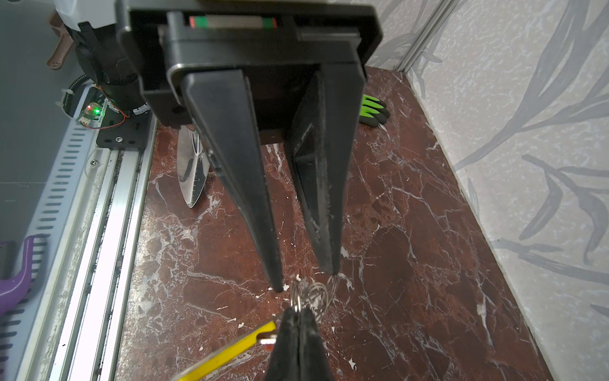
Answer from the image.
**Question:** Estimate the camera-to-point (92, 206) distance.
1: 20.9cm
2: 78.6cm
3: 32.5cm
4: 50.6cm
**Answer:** 3

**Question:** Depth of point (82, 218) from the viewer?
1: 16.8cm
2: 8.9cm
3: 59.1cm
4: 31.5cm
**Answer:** 4

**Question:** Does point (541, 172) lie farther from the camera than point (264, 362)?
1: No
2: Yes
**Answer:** 2

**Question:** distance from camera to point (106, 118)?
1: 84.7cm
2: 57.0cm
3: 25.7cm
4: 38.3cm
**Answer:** 4

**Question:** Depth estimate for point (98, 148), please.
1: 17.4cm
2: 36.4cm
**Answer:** 2

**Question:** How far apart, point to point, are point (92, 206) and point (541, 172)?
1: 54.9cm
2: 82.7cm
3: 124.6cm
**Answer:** 2

